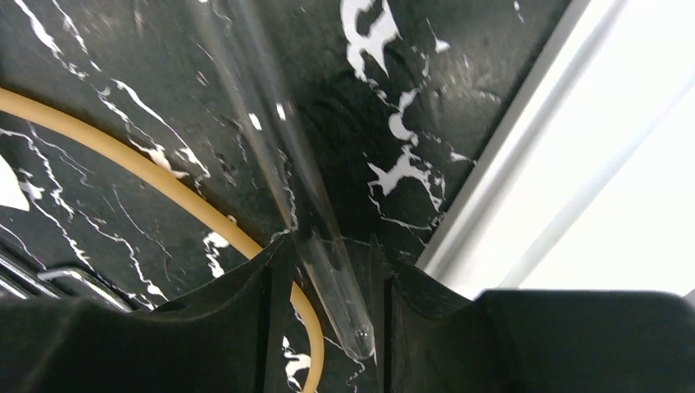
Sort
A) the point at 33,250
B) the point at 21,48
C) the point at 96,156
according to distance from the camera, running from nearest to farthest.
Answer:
the point at 21,48, the point at 96,156, the point at 33,250

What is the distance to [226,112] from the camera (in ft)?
0.404

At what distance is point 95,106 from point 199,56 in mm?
46

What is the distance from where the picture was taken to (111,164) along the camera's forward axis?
5.48 inches

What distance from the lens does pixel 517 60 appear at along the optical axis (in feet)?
0.350

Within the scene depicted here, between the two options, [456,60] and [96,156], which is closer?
[456,60]

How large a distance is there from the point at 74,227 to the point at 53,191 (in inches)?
0.77

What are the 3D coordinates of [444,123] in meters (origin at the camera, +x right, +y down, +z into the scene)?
(0.032, -0.026, 0.120)

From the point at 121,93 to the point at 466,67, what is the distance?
0.116 meters

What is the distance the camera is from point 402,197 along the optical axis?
13.8cm

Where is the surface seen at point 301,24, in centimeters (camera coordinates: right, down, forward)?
(-1.4, -5.2, 10.5)

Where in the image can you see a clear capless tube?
(270,155)

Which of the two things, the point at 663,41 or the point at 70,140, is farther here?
the point at 70,140

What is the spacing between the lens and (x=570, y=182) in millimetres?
119

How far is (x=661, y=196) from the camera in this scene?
4.61 inches

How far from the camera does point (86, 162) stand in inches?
5.48

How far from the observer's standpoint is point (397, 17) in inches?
4.04

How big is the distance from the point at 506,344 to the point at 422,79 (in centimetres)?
9.6
